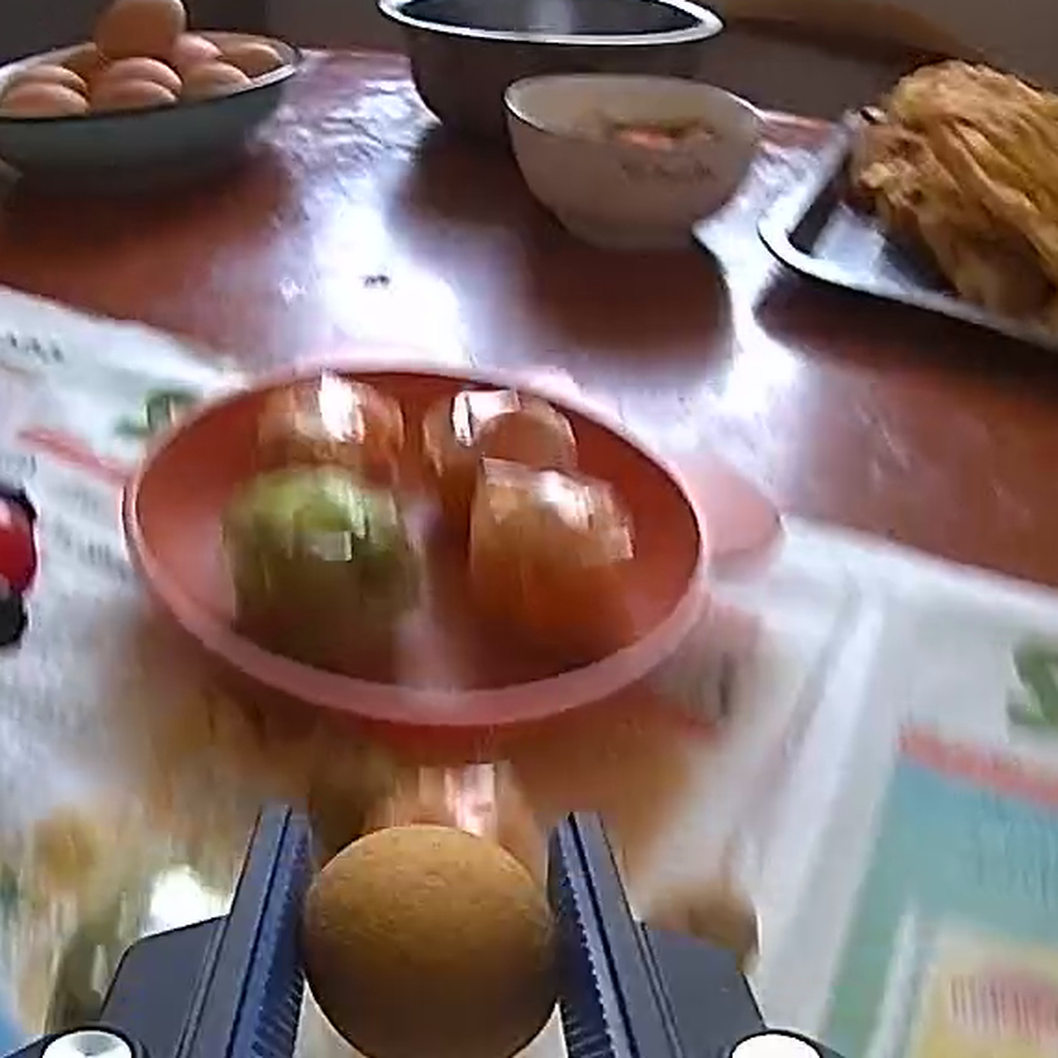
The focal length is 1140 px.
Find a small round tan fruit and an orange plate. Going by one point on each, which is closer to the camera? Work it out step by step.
Small round tan fruit: at (424, 920), depth ≈ 10.5 cm
Orange plate: at (444, 637), depth ≈ 28.3 cm
Comparison: 10.5 < 28.3
Closer to the camera: small round tan fruit
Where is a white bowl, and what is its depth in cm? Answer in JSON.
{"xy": [609, 195], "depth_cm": 45.2}
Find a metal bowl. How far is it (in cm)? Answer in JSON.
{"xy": [476, 36], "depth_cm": 52.7}
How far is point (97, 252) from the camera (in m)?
0.489
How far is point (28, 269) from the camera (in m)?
0.477
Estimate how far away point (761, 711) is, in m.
0.267
